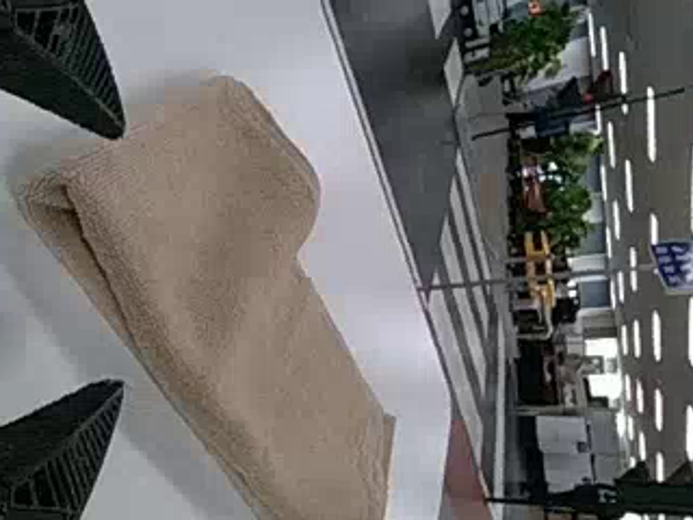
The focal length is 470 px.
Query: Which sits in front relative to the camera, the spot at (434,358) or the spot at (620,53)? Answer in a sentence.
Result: Comparing how far the spot at (434,358) and the spot at (620,53) are from the camera, the nearer is the spot at (434,358).
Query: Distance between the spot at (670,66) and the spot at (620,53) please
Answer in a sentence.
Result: From the spot at (670,66) to the spot at (620,53) it is 11.6 feet.
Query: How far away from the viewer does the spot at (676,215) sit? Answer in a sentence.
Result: The spot at (676,215) lies at roughly 23.6 feet from the camera.
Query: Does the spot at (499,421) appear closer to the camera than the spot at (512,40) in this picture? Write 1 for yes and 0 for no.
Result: 1
